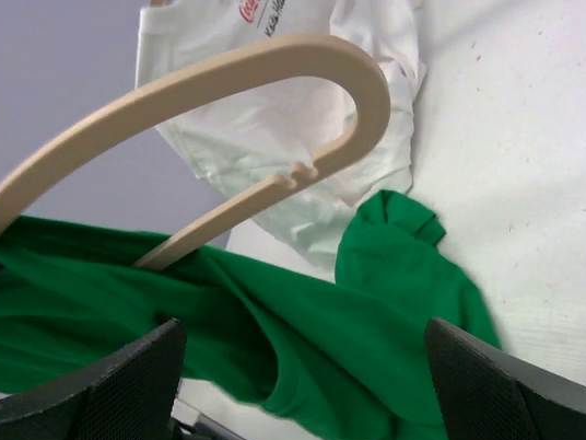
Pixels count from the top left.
Without moving the gripper, would the white cloth located at (241, 139) need to be moved left to get in line with it?
A) No
B) Yes
A) No
Regarding the picture, is the green cloth located at (328, 356) down or up from the white cloth located at (241, 139)?
A) down
B) up
A) down
If the white cloth located at (241, 139) were pushed to the green cloth located at (328, 356), would it move closer to the viewer or farther from the viewer?
A) farther
B) closer
B) closer
Horizontally, does moving the gripper right lead away from the green cloth located at (328, 356)?
A) Yes
B) No
B) No
